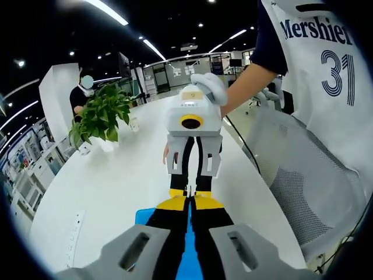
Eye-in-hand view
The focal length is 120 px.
What is the true 3D distance from the potted plant near <99, 116> to point <261, 132>? (in millimeters) A rough figure will do. Format: JSON
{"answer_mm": 631}
camera distance: point <261, 132> less than point <145, 85>? Format: JSON
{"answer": true}
Identify whichever of point <124, 140> and point <158, 174> lies farther from the camera. Format: JSON
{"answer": "point <124, 140>"}
How far back from the lens is the potted plant near <99, 116>? (in millimeters) A rough figure will do. Format: JSON
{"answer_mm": 431}
how far point <124, 140> from point <143, 145>
(in millimeters) A rough figure will do. Format: JSON
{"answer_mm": 187}
distance camera point <191, 115>
(in millimeters) A rough figure will do. Format: JSON
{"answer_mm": 137}
Distance of point <143, 145> from the lens? (in millimeters) A rough figure will do. Format: JSON
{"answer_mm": 577}
Find the depth of point <185, 158>. (in millimeters) A rough figure will do. Format: JSON
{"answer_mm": 184}
